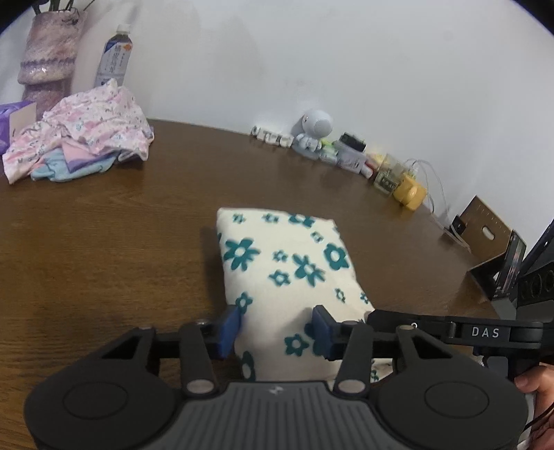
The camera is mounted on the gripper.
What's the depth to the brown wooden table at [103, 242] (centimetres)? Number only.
20
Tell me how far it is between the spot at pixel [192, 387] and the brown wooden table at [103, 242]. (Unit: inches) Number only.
8
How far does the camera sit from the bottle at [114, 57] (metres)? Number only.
0.31
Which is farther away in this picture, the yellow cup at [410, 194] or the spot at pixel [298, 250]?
yellow cup at [410, 194]
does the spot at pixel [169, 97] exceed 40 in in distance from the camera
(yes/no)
no
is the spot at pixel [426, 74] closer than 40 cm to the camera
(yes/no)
no
